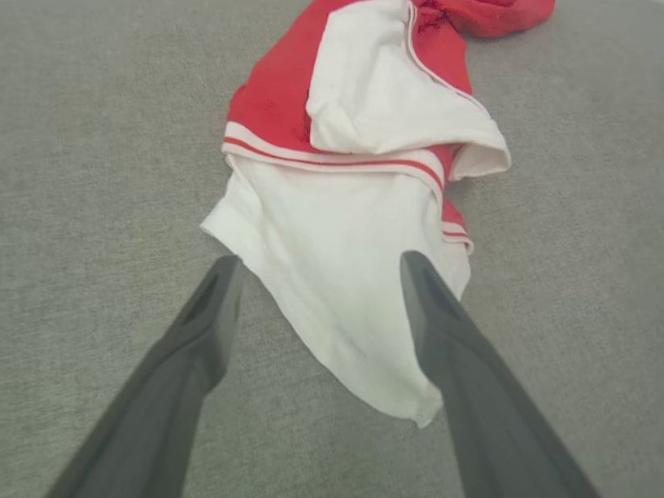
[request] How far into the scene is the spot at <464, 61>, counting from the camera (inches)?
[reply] About 11.0 in
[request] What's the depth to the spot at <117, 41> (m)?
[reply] About 0.258 m
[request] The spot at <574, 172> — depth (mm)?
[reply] About 250 mm
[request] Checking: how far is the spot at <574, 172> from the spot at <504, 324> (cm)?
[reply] About 12.6 cm
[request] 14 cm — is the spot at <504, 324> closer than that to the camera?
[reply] No
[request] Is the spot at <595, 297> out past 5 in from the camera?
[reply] Yes
